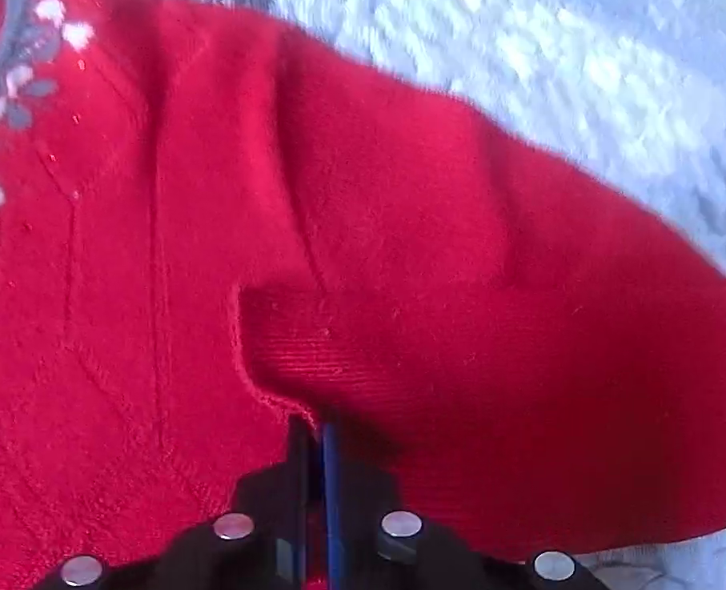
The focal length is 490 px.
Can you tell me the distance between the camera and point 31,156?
0.430ft

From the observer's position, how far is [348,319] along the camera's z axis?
0.15 metres

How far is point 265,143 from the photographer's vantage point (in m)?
0.16

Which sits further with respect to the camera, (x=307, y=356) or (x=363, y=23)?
(x=363, y=23)

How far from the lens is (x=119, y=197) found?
0.14 m

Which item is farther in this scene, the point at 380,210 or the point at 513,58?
the point at 513,58

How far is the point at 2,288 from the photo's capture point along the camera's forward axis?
11.7 centimetres

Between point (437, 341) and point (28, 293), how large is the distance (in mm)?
128

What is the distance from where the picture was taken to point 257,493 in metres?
0.09

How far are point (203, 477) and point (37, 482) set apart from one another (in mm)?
49

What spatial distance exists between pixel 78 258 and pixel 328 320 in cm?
7.8

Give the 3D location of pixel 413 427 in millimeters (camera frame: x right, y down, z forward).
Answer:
(15, 39, 140)

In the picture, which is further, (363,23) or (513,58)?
(513,58)

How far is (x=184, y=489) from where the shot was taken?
0.392 ft

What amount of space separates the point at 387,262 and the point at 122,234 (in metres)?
0.09

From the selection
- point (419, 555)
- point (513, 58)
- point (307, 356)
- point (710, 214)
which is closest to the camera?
point (419, 555)

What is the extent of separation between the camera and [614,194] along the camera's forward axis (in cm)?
20.6

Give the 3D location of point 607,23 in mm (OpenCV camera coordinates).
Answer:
(163, -174, 254)

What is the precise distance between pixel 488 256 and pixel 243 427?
10.2cm

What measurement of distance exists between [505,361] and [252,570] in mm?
113

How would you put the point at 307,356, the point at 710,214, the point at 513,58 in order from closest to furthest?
1. the point at 307,356
2. the point at 513,58
3. the point at 710,214

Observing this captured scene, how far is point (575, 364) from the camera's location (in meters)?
0.17

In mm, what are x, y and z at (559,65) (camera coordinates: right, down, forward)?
(105, -119, 222)
